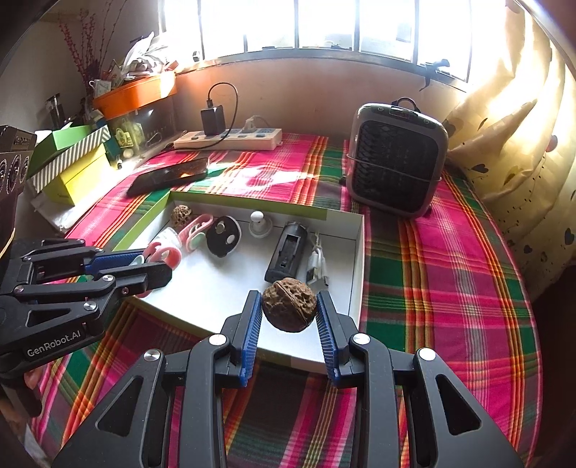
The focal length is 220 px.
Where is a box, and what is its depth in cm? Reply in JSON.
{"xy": [208, 288], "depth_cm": 19.6}
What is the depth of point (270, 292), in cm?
11.4
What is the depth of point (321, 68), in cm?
39.3
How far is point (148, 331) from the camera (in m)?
0.163
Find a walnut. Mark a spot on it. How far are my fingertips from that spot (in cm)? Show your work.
Where the fingertips would meet: at (288, 302), depth ≈ 12.9 cm
Walnut: at (288, 302), depth ≈ 10.6 cm
Ahead = object depth − fingertip depth = 10.6 − 12.9 = -2.3 cm
Right of the fingertips ≈ 0.0 cm
Down from the fingertips ≈ -0.6 cm
Distance = √(ahead² + right² + down²) = √((-2.3)² + 0.0² + (-0.6)²) = 2.4 cm
